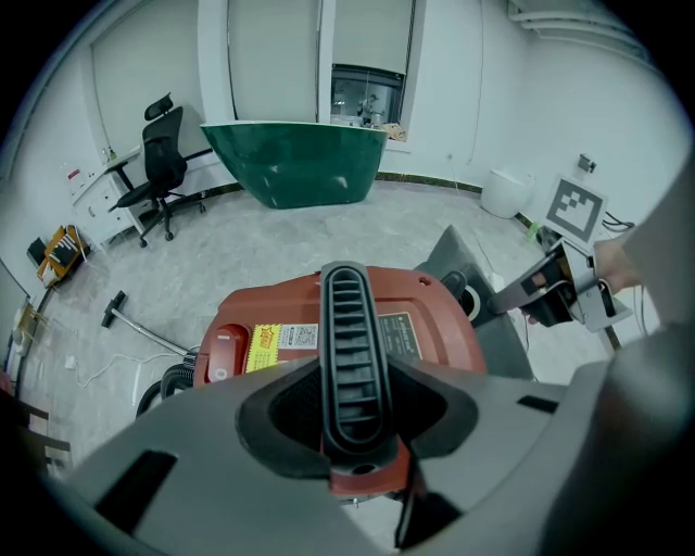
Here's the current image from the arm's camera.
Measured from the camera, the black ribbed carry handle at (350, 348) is 8.7 cm away.
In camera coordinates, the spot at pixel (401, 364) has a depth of 7.7 cm.
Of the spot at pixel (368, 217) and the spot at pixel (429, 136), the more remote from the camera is the spot at pixel (429, 136).
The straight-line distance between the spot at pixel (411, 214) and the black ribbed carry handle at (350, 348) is 124.5 cm.
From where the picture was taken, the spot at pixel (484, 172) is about 160.1 cm away.
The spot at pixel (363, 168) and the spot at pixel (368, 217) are 33.2 cm apart.
